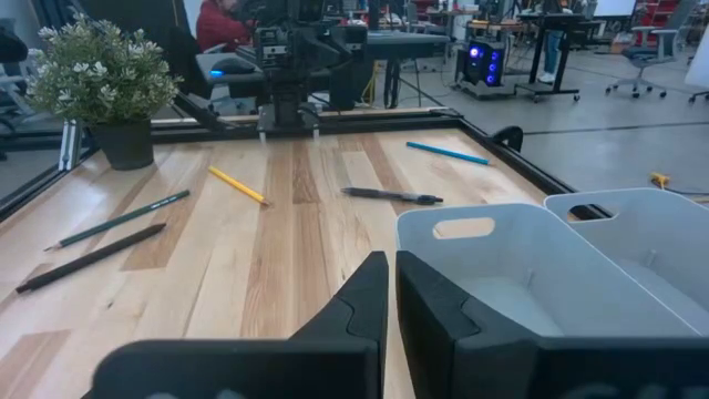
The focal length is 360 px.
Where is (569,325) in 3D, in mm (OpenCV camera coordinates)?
(170, 98, 282)

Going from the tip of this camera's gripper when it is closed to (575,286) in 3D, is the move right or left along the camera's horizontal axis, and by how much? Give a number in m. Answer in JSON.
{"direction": "right", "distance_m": 0.159}

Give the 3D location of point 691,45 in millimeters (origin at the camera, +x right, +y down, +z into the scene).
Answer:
(4540, -2090, 4820)

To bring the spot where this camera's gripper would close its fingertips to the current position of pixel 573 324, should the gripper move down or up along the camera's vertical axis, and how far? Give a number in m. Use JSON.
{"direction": "down", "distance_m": 0.078}

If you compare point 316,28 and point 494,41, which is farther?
point 494,41

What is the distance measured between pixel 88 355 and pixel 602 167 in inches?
127.48

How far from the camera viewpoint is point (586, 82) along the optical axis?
5.092m

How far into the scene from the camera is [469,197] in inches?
19.82

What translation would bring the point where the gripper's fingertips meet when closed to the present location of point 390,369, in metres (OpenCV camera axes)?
(0.015, 0.106, 0.156)

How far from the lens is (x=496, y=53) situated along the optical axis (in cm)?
446.6

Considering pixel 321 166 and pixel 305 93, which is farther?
pixel 305 93

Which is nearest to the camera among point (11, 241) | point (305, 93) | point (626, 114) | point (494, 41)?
point (11, 241)

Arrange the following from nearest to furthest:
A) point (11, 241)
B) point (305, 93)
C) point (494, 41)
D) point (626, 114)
1. point (11, 241)
2. point (305, 93)
3. point (626, 114)
4. point (494, 41)

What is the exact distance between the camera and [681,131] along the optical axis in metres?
3.437

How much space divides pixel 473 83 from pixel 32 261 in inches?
202.65

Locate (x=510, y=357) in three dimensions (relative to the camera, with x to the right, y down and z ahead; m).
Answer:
(0.017, 0.018, 0.040)

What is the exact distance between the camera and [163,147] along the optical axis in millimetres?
685

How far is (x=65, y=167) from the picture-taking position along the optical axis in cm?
59.5

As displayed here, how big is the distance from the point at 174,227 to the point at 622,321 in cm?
44.7

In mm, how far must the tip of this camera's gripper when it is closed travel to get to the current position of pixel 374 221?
342

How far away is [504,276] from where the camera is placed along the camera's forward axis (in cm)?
34.8

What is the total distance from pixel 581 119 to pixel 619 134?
490 mm

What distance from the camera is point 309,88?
2.426ft

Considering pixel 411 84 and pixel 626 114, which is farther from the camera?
pixel 411 84

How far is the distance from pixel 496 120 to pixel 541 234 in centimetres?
382.9

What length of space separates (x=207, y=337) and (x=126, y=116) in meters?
0.403

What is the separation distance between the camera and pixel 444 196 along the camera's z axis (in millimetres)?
507
